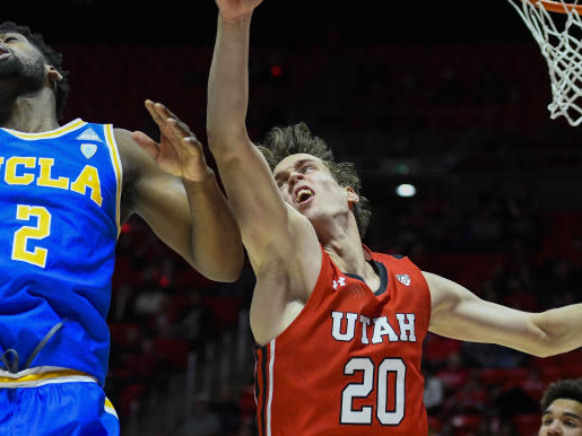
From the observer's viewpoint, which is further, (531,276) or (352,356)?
(531,276)

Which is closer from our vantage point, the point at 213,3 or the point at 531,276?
the point at 531,276

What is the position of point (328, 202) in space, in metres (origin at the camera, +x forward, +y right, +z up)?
(4.33, 0.12, 0.05)

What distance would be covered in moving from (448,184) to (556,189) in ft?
5.27

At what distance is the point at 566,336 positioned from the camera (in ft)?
15.1

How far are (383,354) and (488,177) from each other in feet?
51.7

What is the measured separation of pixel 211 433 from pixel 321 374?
1061cm

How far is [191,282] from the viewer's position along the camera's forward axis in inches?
729

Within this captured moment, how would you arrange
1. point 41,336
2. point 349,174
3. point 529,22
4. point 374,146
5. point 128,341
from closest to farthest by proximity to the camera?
point 41,336
point 349,174
point 529,22
point 128,341
point 374,146

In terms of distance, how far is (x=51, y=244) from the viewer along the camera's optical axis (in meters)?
3.55

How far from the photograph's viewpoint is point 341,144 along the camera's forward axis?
20.2m

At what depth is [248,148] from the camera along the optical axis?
12.4ft

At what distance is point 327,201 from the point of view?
4.33m

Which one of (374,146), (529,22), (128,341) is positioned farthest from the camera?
(374,146)

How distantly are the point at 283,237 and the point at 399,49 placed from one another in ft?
59.3

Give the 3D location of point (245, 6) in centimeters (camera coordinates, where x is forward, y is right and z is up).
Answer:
(354, -12, 57)

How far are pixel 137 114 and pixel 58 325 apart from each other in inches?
730

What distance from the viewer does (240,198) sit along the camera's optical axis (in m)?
3.85

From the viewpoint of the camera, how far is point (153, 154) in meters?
3.66

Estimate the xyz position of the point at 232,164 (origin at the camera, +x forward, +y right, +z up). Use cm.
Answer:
(377, -17, 15)

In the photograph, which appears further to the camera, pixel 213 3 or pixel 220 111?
pixel 213 3

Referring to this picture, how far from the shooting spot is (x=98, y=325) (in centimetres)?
360

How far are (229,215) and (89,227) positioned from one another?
1.39 ft
